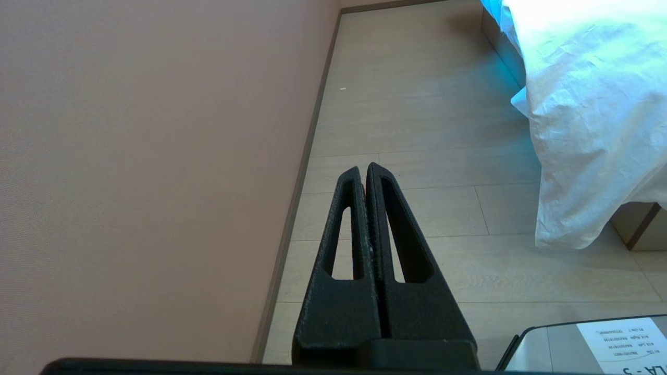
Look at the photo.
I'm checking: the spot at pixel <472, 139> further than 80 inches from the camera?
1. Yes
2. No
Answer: 2. No
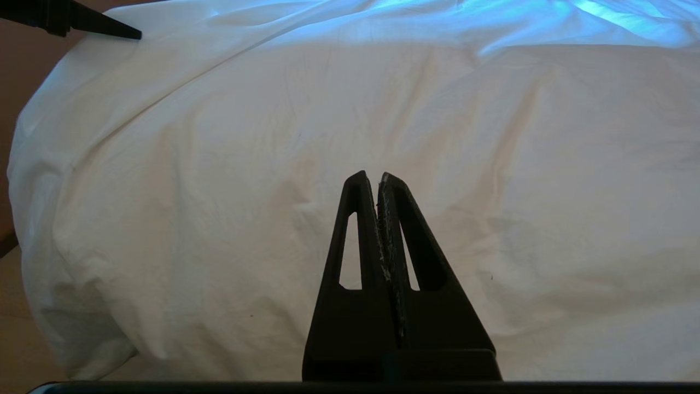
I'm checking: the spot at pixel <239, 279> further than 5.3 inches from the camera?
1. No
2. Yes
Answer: 2. Yes
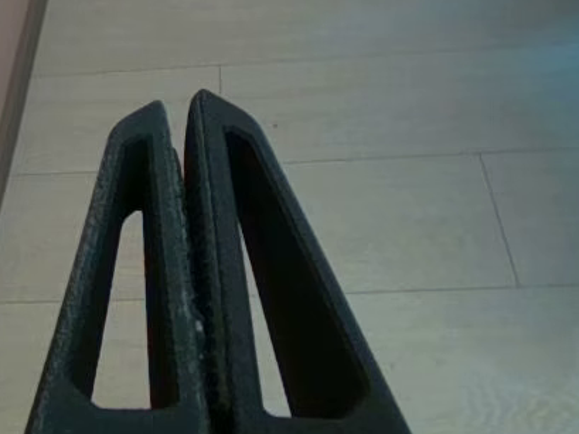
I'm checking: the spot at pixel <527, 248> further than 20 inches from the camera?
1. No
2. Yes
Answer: 2. Yes
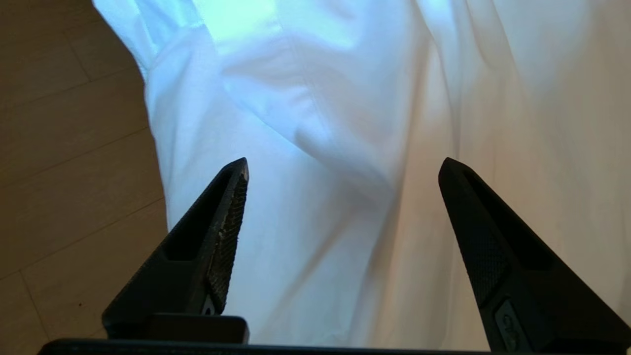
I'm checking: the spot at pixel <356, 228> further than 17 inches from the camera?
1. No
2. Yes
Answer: 1. No
